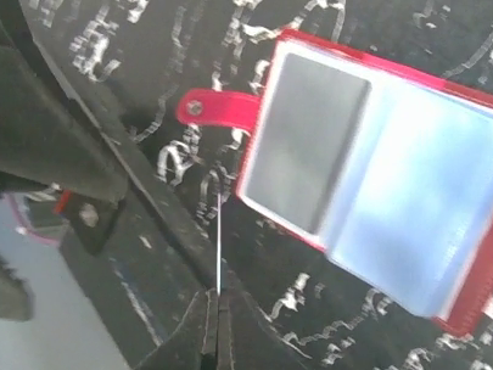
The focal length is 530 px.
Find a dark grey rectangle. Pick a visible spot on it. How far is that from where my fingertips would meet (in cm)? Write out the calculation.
Where the fingertips would meet: pixel (220, 297), depth ≈ 14.9 cm
Dark grey rectangle: pixel (318, 96), depth ≈ 27.4 cm
Forward = object depth - fingertip depth = 27.4 - 14.9 = 12.5 cm
Right of the fingertips ≈ 4.9 cm
Down from the fingertips ≈ -8.8 cm
Straight-line distance = √(forward² + right² + down²) = √(12.5² + 4.9² + (-8.8)²) = 16.1 cm
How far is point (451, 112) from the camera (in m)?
0.23
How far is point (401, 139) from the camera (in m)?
0.24
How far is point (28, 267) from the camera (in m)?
0.57
